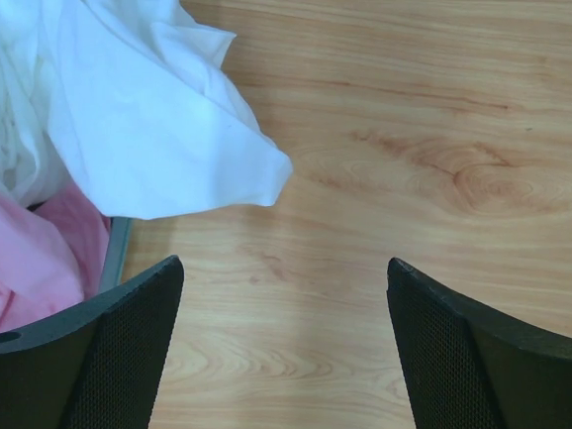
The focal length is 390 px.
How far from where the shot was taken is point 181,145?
0.653 feet

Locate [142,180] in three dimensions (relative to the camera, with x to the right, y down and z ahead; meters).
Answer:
(-0.076, -0.018, 0.203)

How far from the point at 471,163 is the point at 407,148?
0.172ft

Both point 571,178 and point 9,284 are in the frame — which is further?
point 571,178

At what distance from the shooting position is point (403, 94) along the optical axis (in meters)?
0.297

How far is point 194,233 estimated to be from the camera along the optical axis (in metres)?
0.308

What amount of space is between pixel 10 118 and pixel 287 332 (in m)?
0.250

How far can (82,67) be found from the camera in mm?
195

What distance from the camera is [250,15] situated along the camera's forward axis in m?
0.293

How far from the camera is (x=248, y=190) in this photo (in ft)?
0.731

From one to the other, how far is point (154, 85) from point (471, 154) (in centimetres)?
23.7

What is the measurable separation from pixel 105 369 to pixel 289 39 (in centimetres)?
27.2

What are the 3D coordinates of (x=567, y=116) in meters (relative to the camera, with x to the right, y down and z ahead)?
(0.219, -0.076, 0.297)

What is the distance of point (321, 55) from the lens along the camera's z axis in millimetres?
295

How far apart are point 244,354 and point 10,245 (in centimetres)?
18.5

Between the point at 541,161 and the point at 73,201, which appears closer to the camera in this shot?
the point at 73,201

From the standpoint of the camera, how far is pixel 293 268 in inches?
12.19

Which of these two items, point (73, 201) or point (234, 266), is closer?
point (73, 201)

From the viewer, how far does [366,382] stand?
12.48 inches

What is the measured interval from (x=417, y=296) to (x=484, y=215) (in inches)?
8.85

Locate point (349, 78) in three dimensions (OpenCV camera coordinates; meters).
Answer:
(0.049, -0.104, 0.296)

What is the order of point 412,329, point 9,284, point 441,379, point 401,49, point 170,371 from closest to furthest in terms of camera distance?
point 441,379 < point 412,329 < point 9,284 < point 401,49 < point 170,371

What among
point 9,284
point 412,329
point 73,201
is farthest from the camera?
point 73,201
